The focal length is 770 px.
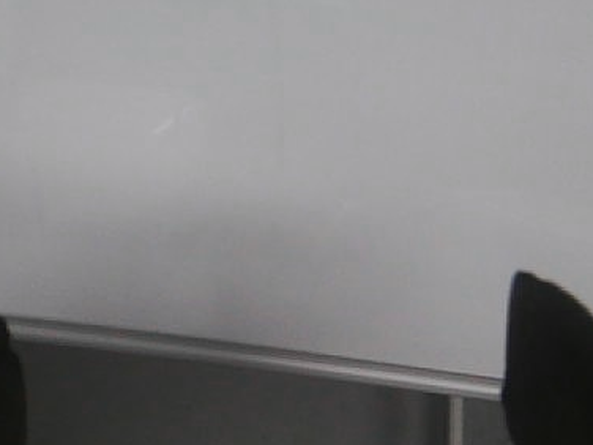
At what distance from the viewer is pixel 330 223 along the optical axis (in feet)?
1.253

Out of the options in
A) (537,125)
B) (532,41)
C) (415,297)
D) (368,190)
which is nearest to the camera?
(532,41)

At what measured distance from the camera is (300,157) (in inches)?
14.02

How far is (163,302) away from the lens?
427 millimetres

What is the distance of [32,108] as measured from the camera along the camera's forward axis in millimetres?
346

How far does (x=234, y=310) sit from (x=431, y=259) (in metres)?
0.110

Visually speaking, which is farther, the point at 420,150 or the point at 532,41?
the point at 420,150

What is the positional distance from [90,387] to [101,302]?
29.67 inches

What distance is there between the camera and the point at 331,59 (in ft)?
1.056

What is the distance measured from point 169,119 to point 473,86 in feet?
0.437

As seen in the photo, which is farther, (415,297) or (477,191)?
(415,297)

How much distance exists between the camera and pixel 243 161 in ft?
1.181

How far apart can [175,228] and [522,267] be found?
17.3 centimetres

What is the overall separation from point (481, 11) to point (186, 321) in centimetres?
23.2

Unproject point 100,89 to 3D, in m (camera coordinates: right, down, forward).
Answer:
(-0.087, -0.059, 0.337)

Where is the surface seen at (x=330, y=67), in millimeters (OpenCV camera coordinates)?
(14, -65, 324)

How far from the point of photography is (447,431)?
1094 millimetres

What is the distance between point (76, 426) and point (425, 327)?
0.819m

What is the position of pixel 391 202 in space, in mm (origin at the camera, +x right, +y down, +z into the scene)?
(45, -10, 371)

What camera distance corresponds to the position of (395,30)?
312 mm

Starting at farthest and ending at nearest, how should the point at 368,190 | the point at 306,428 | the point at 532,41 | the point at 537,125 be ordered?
the point at 306,428
the point at 368,190
the point at 537,125
the point at 532,41

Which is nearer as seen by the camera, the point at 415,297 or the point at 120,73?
the point at 120,73

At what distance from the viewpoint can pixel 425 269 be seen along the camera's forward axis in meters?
0.398
